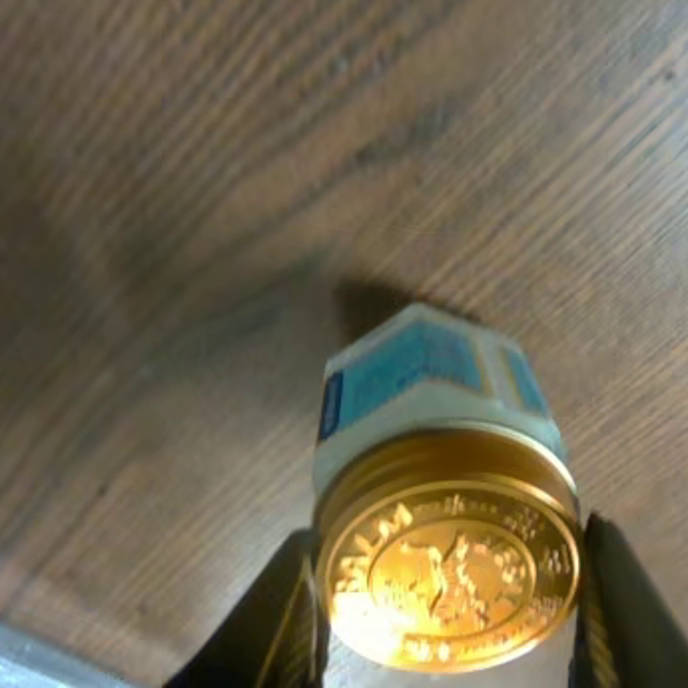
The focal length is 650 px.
- I need to point straight at the printed label at (427, 351). How much left/right, how much up/down, in mm? Roughly is fine. Leave out the unit. Use signs: + is right and down.
= [+3, -22]
- I need to point straight at the gold embossed lid. How much left/right, how much up/down, in mm? Roughly is fine. Leave out the unit. Use signs: + is right and down.
= [+5, -16]
- How far does the hand have to reach forward to get level with the printed label at (427, 351), in mm? Roughly is fine. Leave out the unit.
= 25
